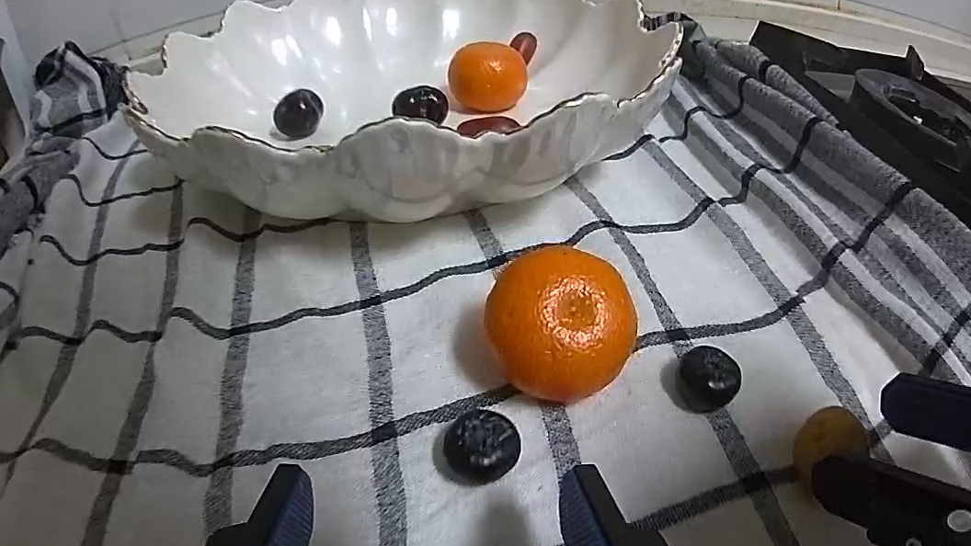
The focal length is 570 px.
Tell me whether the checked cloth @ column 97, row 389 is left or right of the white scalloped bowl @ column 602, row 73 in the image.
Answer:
Left.
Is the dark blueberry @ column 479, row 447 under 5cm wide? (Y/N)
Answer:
Y.
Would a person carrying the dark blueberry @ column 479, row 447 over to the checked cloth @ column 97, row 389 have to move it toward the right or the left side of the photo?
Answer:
Left.
